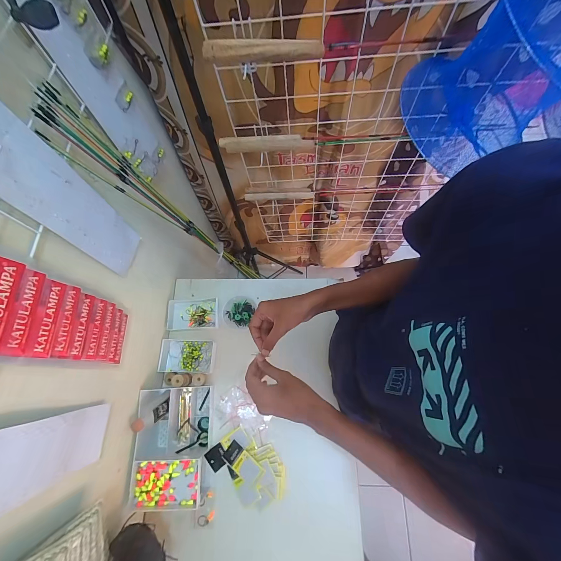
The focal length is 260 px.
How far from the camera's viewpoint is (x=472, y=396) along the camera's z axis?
221mm

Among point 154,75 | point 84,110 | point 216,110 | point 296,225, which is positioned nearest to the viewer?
point 84,110

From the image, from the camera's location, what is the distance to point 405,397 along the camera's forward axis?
311mm

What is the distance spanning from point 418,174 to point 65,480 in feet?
3.100

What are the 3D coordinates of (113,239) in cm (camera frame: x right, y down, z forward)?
(-30.9, -7.5, 48.2)

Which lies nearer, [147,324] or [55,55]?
[55,55]

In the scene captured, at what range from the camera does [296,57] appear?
0.388 meters

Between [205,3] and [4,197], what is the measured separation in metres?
0.471

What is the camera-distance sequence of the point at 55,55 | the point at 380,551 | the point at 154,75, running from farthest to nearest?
the point at 380,551 → the point at 154,75 → the point at 55,55

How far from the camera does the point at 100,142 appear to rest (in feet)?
1.417

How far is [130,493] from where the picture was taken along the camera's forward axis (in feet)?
1.797

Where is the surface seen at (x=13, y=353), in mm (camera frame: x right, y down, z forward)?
(-304, 83, 296)

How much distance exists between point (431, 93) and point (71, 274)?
27.10 inches

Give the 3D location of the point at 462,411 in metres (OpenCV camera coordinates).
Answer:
(0.157, 0.113, 0.226)

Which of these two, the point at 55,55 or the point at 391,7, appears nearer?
the point at 55,55

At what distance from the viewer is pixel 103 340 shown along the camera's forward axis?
45.2 centimetres

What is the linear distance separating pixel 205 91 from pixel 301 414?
687mm

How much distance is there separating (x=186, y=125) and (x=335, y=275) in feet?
3.476

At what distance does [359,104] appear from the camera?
589 millimetres

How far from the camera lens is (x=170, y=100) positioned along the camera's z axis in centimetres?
60.8

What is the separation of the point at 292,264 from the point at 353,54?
1.162 m

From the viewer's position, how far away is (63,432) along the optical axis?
1.251ft
